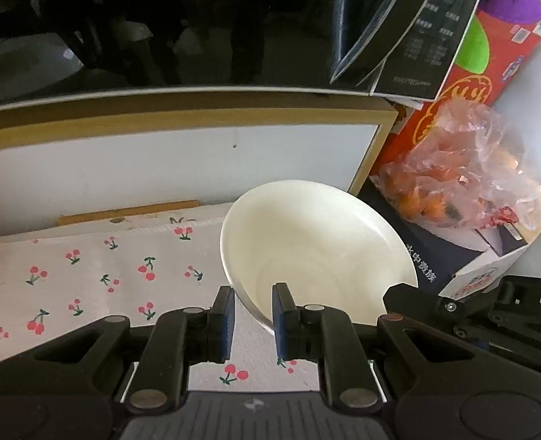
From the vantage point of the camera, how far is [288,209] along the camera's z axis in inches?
8.28

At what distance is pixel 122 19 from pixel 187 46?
3.7cm

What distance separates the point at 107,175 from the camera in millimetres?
246

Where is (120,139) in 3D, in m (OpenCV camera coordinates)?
(-0.106, -0.056, 0.231)

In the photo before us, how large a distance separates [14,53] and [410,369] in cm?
19.4

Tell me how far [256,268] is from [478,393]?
13.8cm

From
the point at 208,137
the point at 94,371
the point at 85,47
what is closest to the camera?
the point at 94,371

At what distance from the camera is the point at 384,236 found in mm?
208

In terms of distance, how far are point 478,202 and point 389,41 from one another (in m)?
0.349

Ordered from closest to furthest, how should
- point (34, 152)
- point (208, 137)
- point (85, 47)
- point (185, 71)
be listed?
1. point (85, 47)
2. point (185, 71)
3. point (34, 152)
4. point (208, 137)

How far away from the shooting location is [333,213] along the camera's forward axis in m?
0.217

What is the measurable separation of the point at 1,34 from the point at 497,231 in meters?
0.654

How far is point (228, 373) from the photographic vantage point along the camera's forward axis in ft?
0.665

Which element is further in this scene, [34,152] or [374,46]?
[34,152]

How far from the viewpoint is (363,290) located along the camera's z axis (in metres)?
0.196

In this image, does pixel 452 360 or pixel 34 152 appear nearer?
pixel 452 360

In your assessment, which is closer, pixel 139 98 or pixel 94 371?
pixel 94 371

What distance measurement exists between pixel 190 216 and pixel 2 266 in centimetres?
15.4

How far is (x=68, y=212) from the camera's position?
0.246 m

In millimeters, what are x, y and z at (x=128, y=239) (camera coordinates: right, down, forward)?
(-105, 15, 250)

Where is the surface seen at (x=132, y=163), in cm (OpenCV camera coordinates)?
(-10.3, -4.2, 24.9)

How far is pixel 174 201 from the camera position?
290 mm

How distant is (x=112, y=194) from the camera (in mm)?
257
